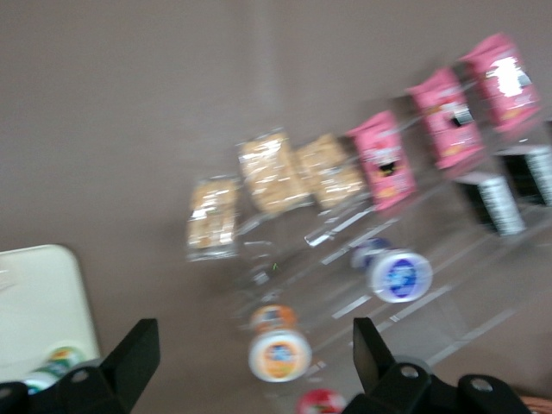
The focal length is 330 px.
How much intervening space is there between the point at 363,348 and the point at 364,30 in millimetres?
487

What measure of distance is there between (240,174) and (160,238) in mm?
151

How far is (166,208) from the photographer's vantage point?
0.487 meters

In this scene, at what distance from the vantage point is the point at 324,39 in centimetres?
47.9

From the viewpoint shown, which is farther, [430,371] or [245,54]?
[430,371]

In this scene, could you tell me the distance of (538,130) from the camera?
51.9 centimetres

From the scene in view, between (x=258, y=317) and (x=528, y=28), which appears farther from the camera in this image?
(x=528, y=28)

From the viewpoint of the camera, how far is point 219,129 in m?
0.481

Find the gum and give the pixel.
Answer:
(53, 366)

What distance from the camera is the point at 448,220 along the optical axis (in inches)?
20.87

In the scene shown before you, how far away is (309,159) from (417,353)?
376mm

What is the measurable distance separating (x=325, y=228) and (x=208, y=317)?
0.228 meters

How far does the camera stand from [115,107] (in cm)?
46.5

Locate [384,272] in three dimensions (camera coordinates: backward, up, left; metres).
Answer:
(-0.350, -0.069, -0.110)

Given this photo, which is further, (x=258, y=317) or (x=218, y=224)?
(x=218, y=224)

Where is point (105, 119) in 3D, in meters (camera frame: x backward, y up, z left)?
(-0.465, 0.124, 0.246)

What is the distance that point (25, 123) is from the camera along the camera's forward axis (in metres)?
0.457

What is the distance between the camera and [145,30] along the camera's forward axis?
0.457m
